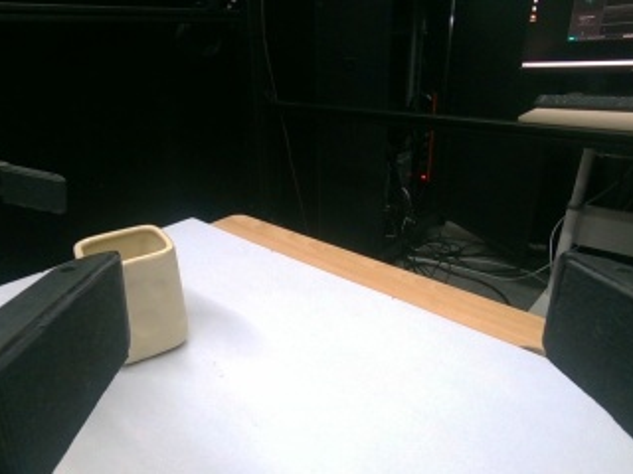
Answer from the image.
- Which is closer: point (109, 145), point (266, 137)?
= point (109, 145)
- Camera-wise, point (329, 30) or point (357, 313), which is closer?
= point (357, 313)
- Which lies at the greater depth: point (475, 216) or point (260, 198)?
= point (475, 216)
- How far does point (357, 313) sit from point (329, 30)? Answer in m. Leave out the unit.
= 1.27
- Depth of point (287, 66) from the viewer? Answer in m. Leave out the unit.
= 1.56
